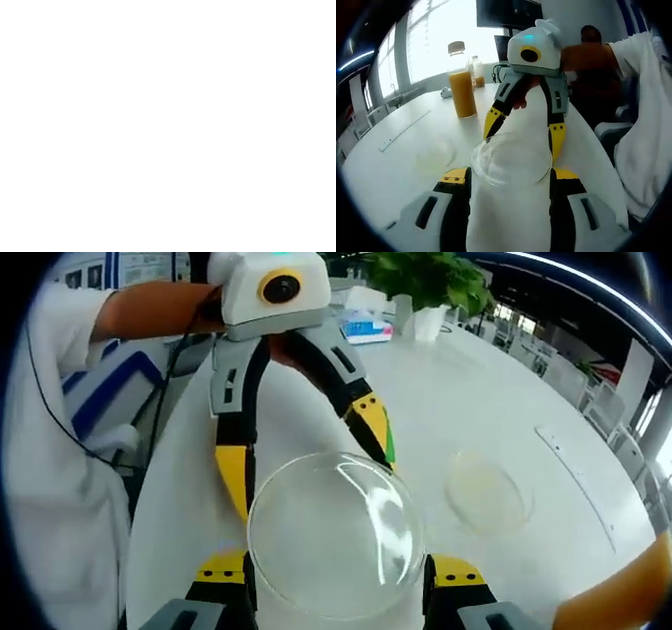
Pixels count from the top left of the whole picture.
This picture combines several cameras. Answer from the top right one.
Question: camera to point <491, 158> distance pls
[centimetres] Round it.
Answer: Approx. 14cm.

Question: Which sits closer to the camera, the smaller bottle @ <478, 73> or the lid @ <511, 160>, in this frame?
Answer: The lid.

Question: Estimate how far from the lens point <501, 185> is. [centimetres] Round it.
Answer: Approx. 12cm.

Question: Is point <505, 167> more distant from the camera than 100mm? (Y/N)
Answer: Y.

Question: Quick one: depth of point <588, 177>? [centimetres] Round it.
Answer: Approx. 11cm.

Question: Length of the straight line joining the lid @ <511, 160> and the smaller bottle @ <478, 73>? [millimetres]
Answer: Approx. 643mm.

